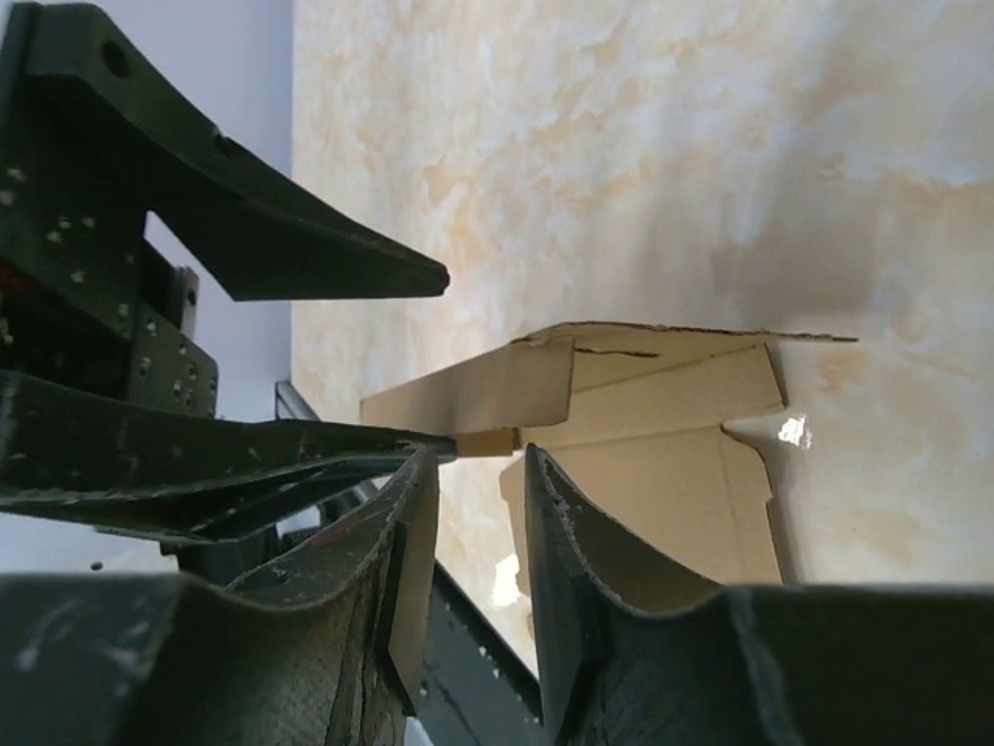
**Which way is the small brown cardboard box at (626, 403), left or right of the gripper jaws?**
right

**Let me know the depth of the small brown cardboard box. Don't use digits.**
twenty-five centimetres

